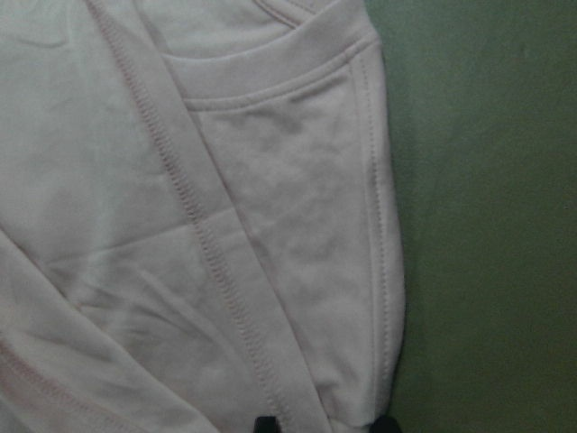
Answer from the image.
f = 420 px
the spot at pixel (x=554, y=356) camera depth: 134 mm
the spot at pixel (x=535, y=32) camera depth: 139 mm
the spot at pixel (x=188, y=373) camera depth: 160 mm
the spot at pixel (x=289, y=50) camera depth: 157 mm
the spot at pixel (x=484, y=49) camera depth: 143 mm
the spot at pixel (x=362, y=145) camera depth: 150 mm
